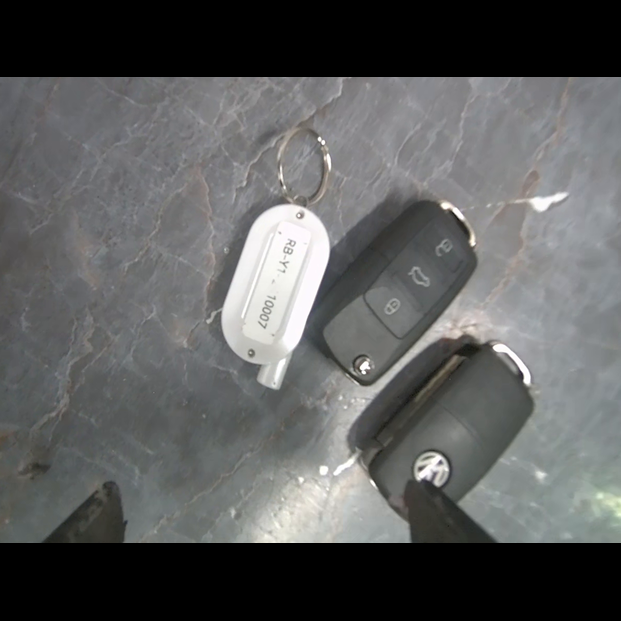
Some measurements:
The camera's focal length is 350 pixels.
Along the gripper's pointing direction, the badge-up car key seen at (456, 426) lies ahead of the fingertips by 1 in.
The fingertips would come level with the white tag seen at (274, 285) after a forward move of 2 in.
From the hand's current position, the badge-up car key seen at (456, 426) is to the right.
